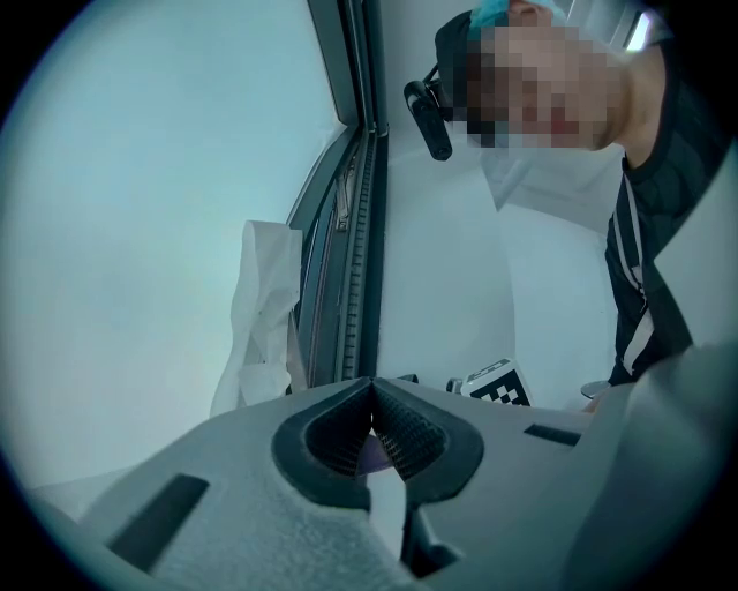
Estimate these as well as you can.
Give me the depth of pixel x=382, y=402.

0.089 metres

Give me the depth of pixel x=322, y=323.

0.277 metres

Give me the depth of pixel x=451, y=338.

0.270 metres

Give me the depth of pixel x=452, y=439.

0.047 metres

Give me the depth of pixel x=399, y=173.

0.356 metres

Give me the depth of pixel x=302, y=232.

0.264 metres

